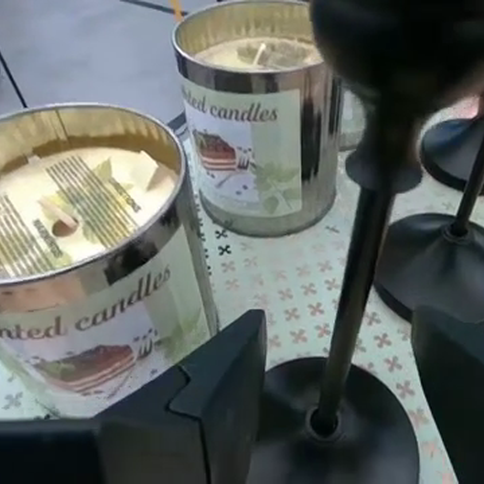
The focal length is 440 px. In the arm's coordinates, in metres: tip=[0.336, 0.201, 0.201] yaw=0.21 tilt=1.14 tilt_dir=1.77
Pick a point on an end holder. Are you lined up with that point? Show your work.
End holder: pixel (352, 269)
Spot straight below the gripper: (325, 404)
Offset right in the picture ≈ 0.000 m
Offset up in the picture ≈ -0.007 m (measured in the arm's xy plane; from this camera angle, the point appears above the landing spot)
Picture right, in the arm's axes = (cos(yaw), sin(yaw)) = (cos(0.21), sin(0.21)) = (0.978, 0.208)
Picture up, in the arm's axes = (-sin(yaw), cos(yaw)) = (-0.208, 0.978)
Move = offset right × picture right + offset up × picture up = 0.000 × (0.978, 0.208) + (-0.007) × (-0.208, 0.978) = (0.001, -0.007) m
Target = tip + move = (0.336, 0.201) + (0.001, -0.007) = (0.337, 0.194) m
Length of the move = √(0.001² + (-0.007)²) = 0.007 m
Lined up (within 0.02 m)? 0.007 < 0.02, so yes
